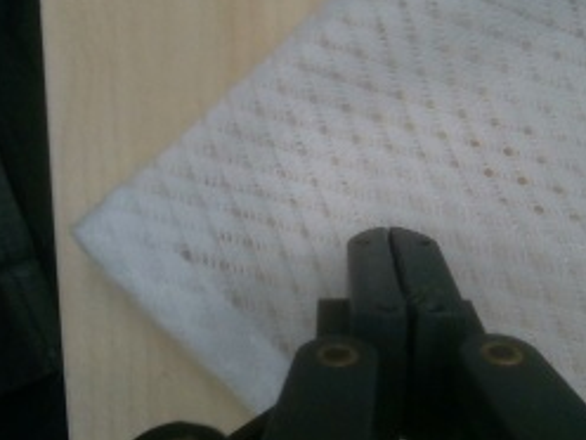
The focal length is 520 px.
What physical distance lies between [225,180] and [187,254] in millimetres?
17

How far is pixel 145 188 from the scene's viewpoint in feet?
0.408

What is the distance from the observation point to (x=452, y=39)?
0.128m

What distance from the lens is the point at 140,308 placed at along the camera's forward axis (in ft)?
0.386

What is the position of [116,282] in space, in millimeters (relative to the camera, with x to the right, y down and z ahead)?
(-39, 14, 119)

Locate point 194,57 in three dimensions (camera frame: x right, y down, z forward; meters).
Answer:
(-0.024, -0.040, 0.130)

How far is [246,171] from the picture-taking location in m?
0.105

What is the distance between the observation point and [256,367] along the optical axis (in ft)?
0.306

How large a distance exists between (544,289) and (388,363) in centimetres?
6.4

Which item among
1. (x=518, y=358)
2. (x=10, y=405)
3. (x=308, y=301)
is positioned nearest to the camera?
(x=518, y=358)

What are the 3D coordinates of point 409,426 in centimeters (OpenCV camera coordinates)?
(1.8, 3.1, 7.6)

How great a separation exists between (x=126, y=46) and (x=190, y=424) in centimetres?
10.1

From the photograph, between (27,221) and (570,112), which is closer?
(570,112)

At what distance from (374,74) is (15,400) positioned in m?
0.144

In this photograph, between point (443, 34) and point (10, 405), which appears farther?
point (10, 405)

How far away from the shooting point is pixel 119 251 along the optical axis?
0.120 m

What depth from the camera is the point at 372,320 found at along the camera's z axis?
7.6 centimetres

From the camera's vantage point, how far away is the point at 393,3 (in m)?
0.127

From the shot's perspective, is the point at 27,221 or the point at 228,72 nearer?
the point at 228,72

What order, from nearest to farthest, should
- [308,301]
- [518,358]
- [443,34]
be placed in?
1. [518,358]
2. [308,301]
3. [443,34]

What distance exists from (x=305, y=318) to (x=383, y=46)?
0.071 meters

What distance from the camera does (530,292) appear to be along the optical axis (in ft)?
0.384

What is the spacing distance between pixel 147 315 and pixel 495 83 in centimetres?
10.1
